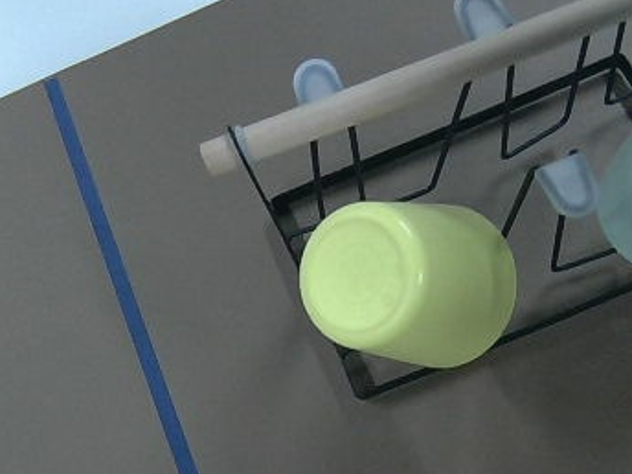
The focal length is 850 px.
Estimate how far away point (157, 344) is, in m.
0.505
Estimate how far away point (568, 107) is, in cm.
51.2
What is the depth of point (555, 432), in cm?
46.4
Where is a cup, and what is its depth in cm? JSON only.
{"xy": [406, 282], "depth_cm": 32.6}
